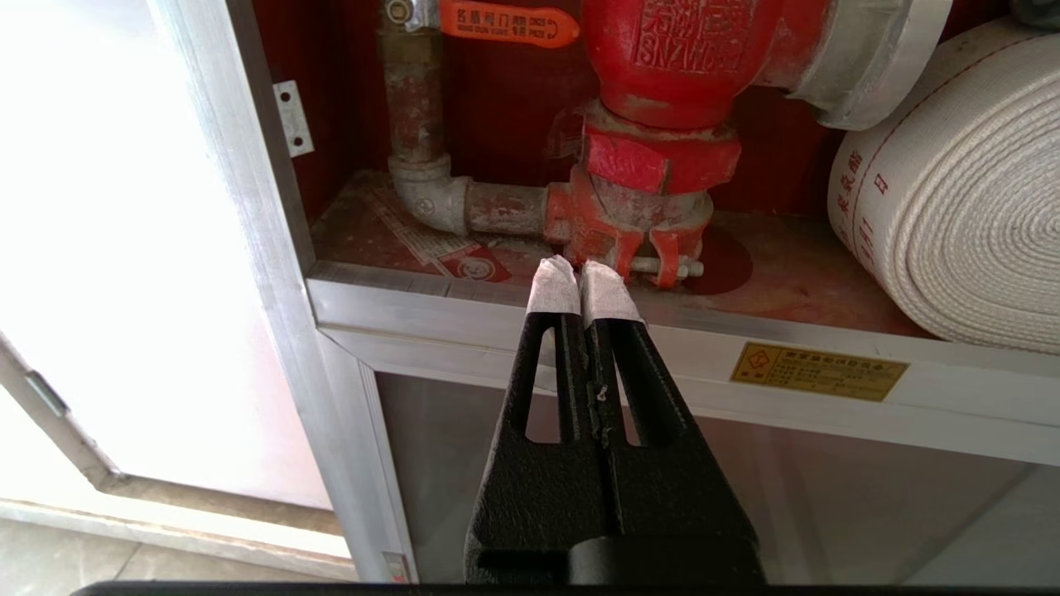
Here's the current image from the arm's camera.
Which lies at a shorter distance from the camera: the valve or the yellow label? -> The valve
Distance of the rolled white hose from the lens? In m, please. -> 0.283 m
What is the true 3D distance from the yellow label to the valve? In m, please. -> 0.194 m
